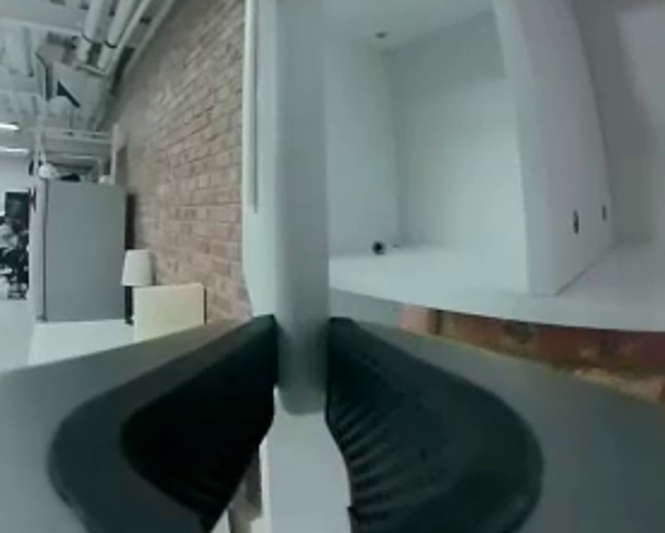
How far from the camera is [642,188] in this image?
0.983 feet

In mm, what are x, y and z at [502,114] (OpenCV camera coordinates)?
(204, -166, 378)

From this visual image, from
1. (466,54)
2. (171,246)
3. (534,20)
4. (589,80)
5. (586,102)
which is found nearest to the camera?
(534,20)

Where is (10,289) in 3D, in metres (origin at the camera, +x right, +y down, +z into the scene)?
(-4.563, 0.661, 4.328)

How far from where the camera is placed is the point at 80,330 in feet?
5.265

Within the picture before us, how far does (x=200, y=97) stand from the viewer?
124.3 cm

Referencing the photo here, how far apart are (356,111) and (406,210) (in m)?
0.154

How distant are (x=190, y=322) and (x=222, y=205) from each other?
445 millimetres

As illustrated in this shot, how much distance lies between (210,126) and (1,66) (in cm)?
330.7

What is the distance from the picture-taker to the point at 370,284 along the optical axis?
252 millimetres

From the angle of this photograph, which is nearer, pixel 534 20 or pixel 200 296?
pixel 534 20

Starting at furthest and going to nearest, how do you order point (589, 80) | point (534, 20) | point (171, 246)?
1. point (171, 246)
2. point (589, 80)
3. point (534, 20)

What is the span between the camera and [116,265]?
2084 millimetres

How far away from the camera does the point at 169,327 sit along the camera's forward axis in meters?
1.236

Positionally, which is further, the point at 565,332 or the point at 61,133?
the point at 61,133

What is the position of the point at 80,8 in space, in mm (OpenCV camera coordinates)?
(-1962, -1831, 1908)

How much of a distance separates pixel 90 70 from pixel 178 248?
81.47 inches

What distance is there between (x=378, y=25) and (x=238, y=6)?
0.881 meters

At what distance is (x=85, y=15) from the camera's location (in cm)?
196.6

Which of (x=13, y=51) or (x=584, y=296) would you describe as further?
(x=13, y=51)

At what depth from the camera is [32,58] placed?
2407mm

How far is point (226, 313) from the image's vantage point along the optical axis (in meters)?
1.164

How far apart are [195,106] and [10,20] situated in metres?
2.080
